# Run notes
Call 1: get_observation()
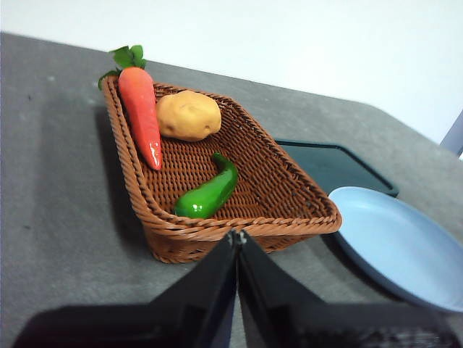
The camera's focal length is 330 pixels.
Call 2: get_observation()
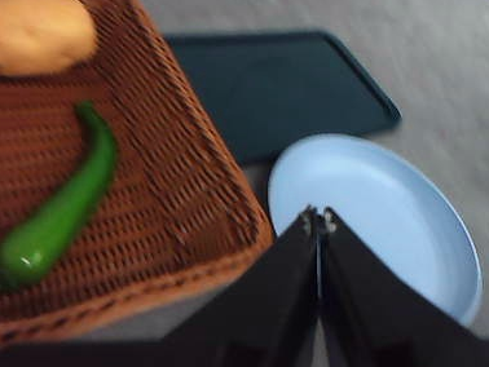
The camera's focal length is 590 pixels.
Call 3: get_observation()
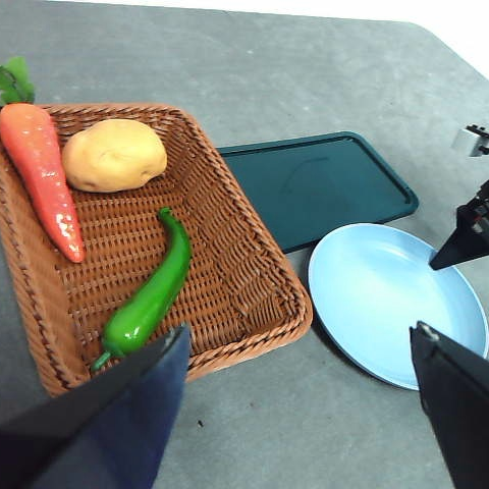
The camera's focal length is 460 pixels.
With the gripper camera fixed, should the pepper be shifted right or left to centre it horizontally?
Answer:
right
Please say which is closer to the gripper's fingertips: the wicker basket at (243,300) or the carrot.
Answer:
the wicker basket
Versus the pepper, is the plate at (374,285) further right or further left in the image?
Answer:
right
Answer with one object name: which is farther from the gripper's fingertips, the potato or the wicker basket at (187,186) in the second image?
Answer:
the potato
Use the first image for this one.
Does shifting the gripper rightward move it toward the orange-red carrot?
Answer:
no
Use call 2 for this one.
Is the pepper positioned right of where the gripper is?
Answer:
no
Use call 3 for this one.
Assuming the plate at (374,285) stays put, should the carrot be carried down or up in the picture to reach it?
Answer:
down
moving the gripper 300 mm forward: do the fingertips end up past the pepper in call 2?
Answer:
yes
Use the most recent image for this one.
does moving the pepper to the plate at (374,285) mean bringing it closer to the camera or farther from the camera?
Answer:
farther
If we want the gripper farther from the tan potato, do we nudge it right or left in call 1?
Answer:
right
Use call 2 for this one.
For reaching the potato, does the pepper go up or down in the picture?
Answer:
up
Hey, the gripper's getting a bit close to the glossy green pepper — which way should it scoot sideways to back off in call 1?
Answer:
right
